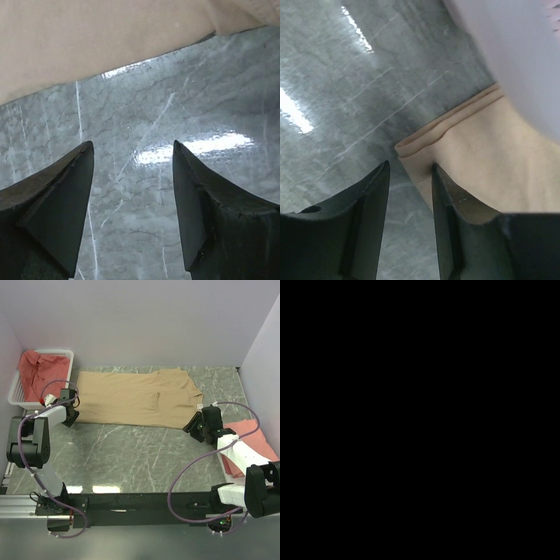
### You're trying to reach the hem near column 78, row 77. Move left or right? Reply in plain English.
The hem near column 78, row 77 is positioned to the gripper's left.

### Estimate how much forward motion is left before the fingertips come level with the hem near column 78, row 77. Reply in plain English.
Ignoring sideways offset, the hem near column 78, row 77 is ahead of the fingertips along the approach axis by 84 mm.

